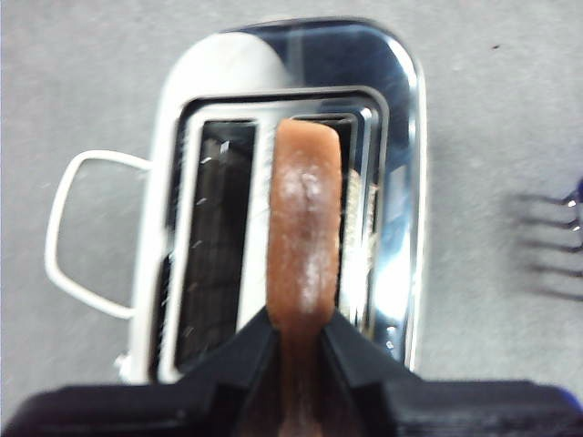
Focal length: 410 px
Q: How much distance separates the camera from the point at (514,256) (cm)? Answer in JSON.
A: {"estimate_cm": 34.1}
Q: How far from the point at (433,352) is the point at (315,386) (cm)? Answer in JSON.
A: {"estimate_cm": 28.3}
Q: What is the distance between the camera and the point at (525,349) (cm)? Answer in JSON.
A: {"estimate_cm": 33.3}
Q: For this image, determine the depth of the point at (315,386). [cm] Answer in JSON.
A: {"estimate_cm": 10.3}
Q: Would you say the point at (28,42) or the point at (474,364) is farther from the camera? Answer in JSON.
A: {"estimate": "point at (28,42)"}
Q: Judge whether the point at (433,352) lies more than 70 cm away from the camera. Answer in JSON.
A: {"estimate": false}
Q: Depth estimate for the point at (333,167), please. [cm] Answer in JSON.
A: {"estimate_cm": 10.2}
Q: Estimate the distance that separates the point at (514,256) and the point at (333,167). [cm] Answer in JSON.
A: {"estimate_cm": 29.5}
